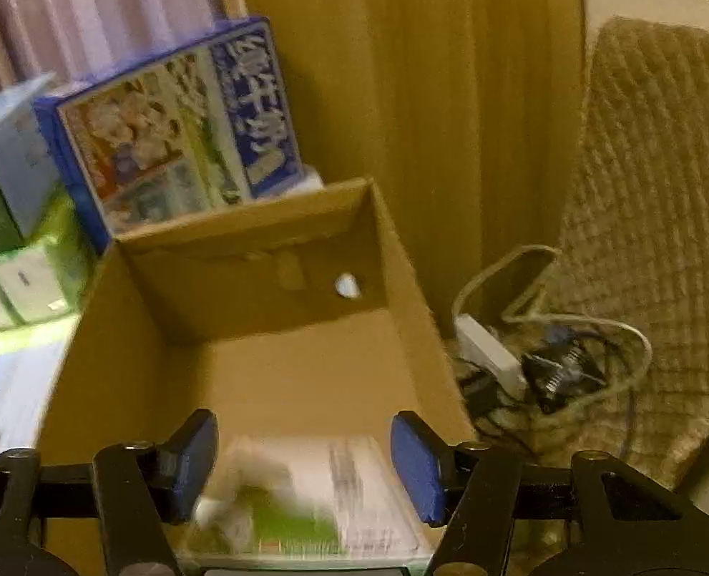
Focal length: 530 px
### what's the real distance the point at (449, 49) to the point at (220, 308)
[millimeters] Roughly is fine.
Looks like 503 mm.

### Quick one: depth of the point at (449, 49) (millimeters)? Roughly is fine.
About 701 mm from the camera.

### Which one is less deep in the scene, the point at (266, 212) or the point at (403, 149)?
It's the point at (266, 212).

